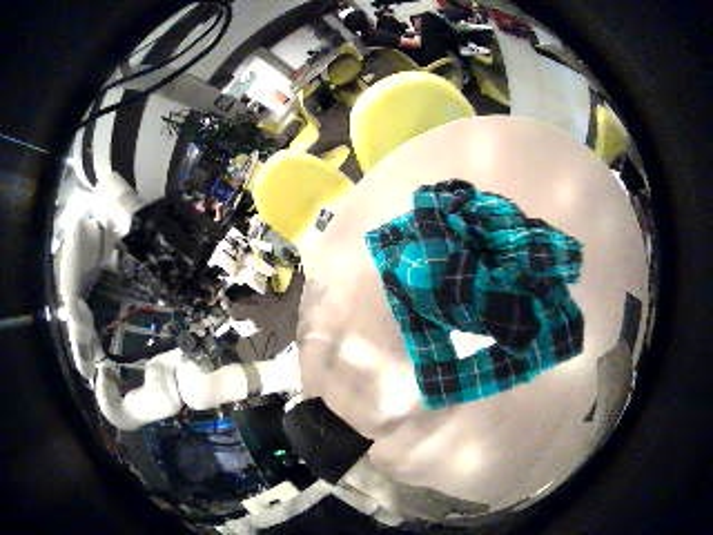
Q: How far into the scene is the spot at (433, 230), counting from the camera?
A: Maybe 13.5 cm.
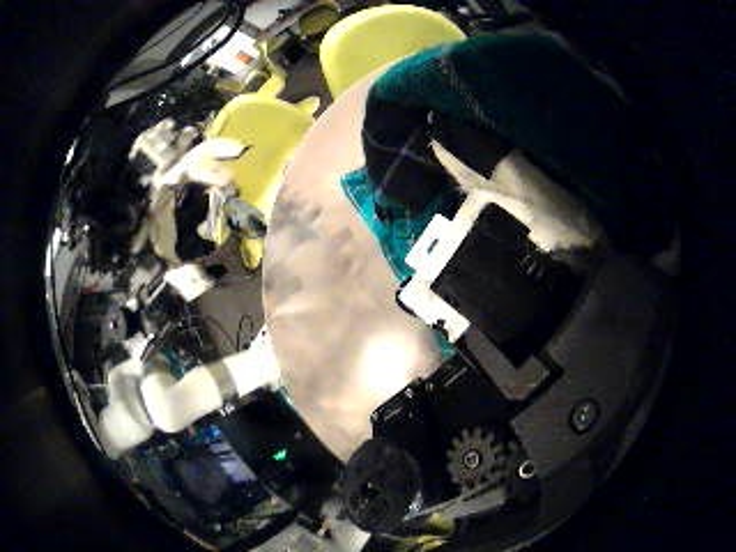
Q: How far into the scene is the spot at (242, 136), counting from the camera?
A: Maybe 47.7 cm.
